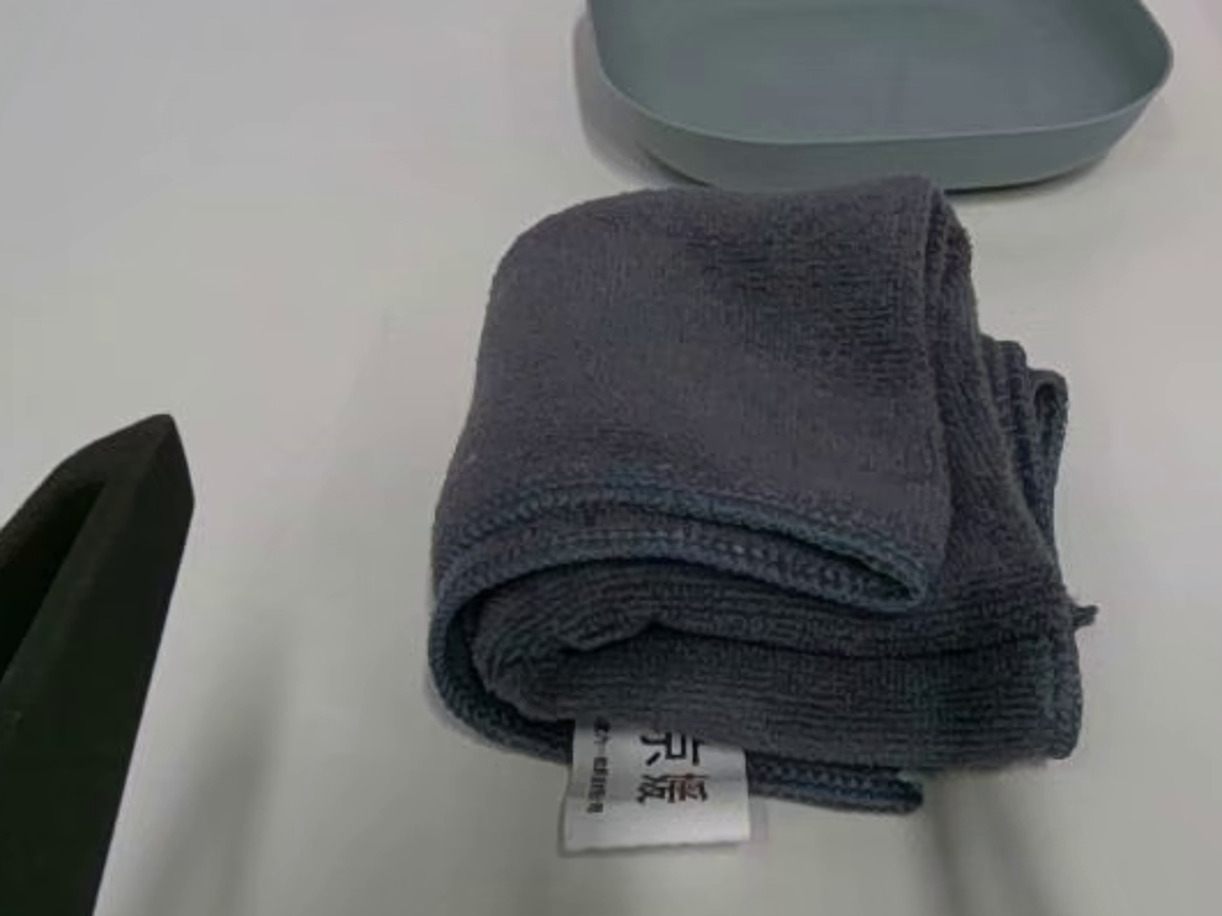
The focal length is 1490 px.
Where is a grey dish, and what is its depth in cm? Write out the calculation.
Position in the image: (850, 40)
Endpoints: (594, 44), (1167, 44)
Size in the image = 1167 - 594 = 573 px
Real size ≈ 13.7 cm
Distance from the camera = focal length * real size / size in the image = 1490 * 13.7 / 573 = 35.6 cm
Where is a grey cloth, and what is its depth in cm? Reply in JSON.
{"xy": [749, 562], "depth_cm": 19.0}
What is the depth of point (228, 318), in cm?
30.8
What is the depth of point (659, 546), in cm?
19.0
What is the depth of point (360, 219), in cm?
33.6
